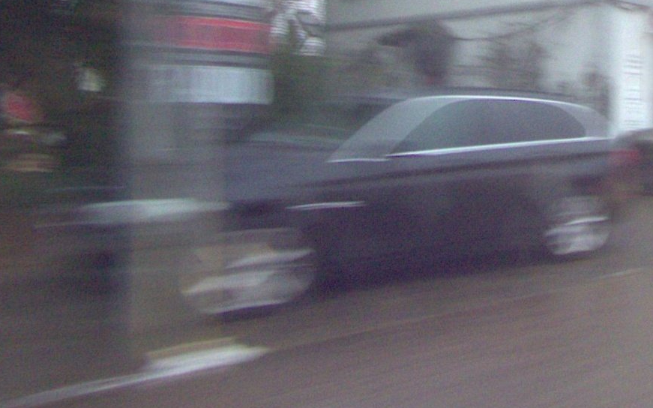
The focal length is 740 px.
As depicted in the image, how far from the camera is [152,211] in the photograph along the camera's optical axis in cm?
410

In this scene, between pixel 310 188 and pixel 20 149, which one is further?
pixel 20 149

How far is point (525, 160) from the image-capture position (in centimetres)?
568

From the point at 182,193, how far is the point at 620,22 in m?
10.2

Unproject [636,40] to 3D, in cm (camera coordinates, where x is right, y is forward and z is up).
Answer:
(567, 1273, 283)

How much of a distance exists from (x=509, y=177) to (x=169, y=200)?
277 centimetres

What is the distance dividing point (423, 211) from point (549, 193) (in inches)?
47.9

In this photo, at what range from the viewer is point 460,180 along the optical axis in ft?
18.2

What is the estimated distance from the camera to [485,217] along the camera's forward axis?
18.2 ft

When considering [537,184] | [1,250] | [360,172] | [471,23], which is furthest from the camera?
[471,23]

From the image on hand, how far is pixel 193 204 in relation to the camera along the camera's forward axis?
4664 mm

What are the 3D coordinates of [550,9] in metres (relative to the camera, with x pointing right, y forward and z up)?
(4.31, 13.64, 3.59)

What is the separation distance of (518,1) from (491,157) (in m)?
9.80

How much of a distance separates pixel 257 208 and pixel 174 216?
1.76ft

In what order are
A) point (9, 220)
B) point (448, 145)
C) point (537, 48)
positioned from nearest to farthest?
point (448, 145) → point (9, 220) → point (537, 48)

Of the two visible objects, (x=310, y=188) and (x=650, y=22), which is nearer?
(x=310, y=188)

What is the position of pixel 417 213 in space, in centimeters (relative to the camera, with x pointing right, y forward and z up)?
(66, 533, -7)

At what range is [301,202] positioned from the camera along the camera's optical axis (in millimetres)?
4874

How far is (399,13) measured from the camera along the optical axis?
1778 centimetres

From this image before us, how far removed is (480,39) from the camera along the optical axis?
50.6ft

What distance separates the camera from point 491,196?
5.60 metres

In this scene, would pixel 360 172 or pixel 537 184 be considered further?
pixel 537 184

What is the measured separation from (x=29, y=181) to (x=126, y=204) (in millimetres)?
7695
